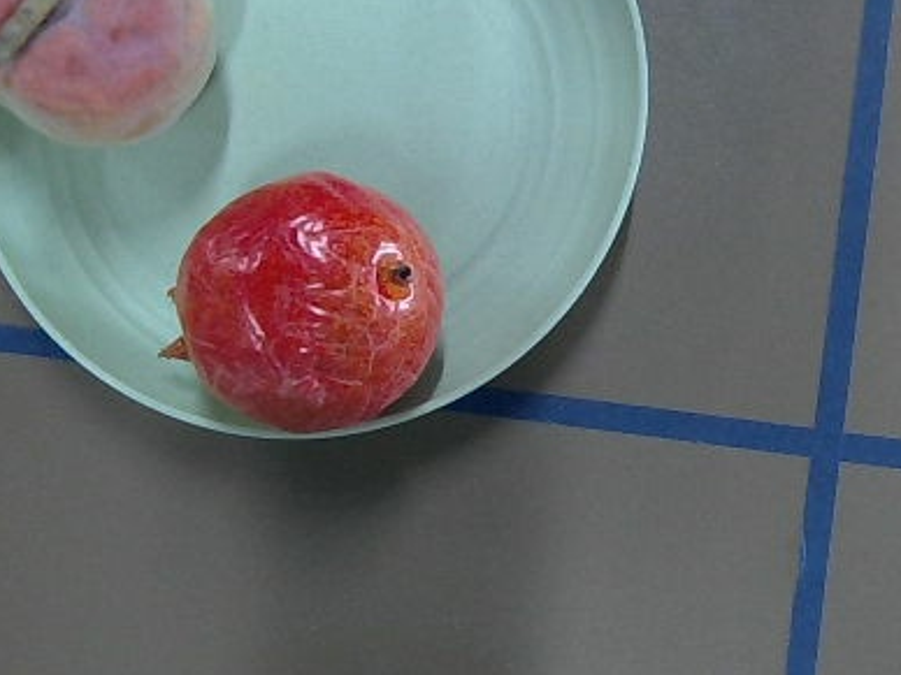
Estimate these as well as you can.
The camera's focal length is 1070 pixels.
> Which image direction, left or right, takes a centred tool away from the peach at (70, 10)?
Right
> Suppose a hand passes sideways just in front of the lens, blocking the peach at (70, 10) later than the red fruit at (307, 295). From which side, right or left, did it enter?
Right
